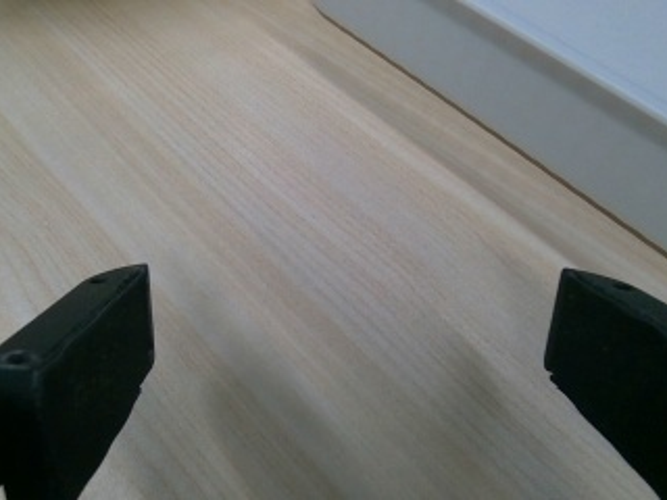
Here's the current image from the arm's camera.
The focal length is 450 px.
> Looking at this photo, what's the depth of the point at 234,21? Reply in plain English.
I'd say 0.164 m.
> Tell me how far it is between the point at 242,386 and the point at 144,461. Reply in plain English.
Close to 0.028 m.
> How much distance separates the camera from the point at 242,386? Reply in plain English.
Roughly 0.112 m.
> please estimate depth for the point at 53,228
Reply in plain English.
0.127 m from the camera.
